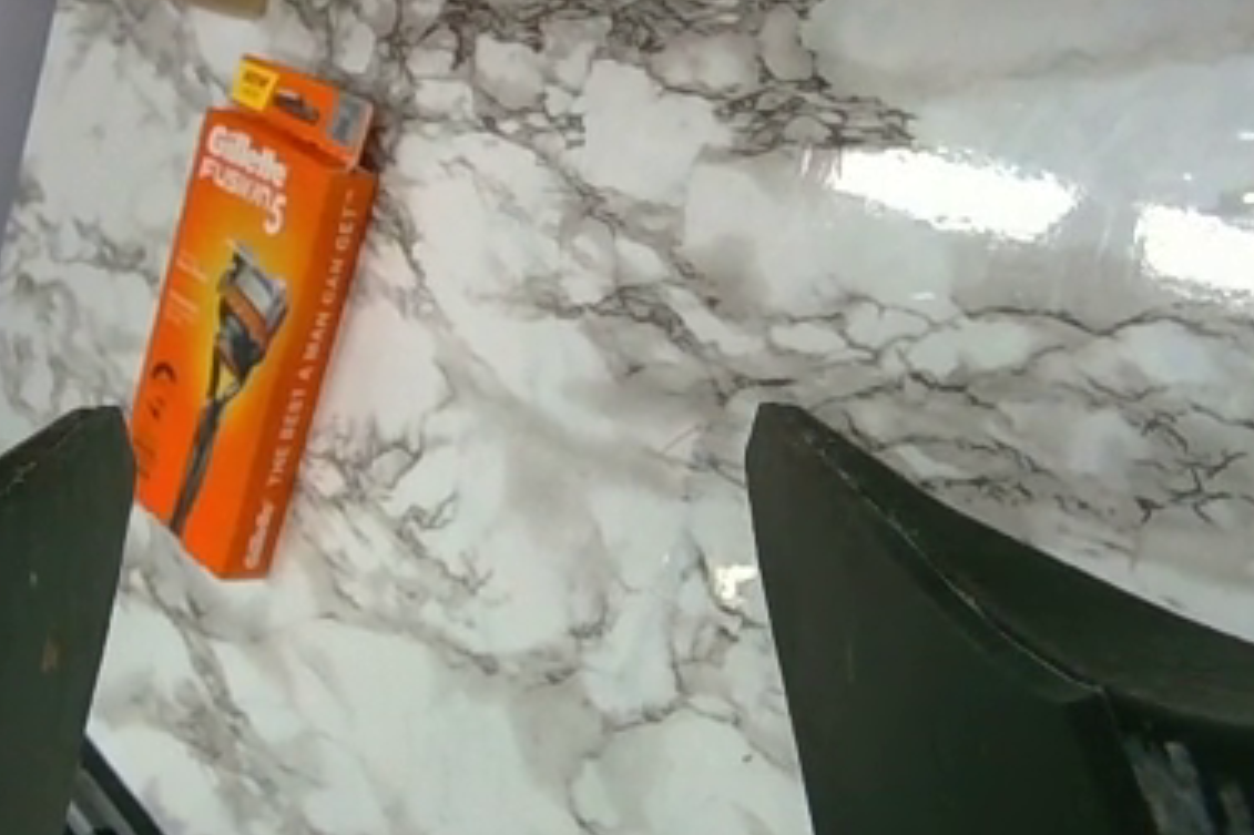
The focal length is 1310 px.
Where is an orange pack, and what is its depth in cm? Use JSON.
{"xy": [284, 191], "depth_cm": 52.4}
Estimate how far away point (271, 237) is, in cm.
52.7
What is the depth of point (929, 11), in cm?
35.2
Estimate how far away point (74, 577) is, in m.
0.13
